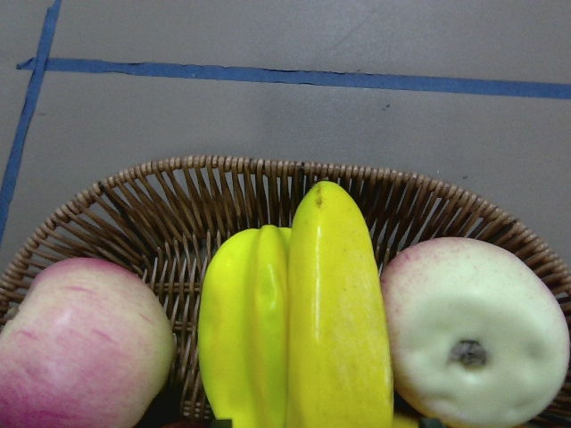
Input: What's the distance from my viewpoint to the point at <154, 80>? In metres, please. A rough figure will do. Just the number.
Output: 0.28
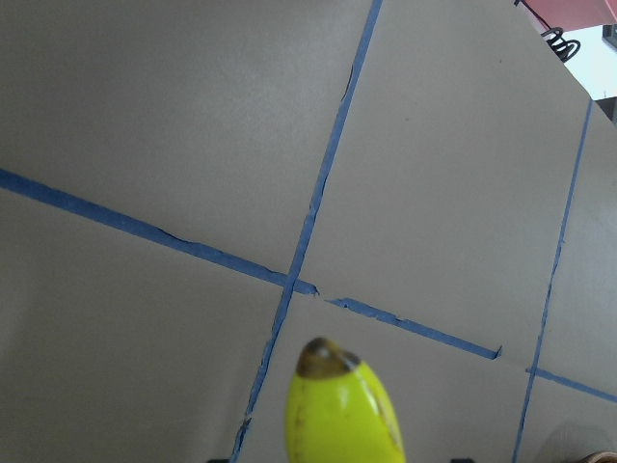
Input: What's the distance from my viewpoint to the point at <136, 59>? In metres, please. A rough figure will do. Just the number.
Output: 0.29
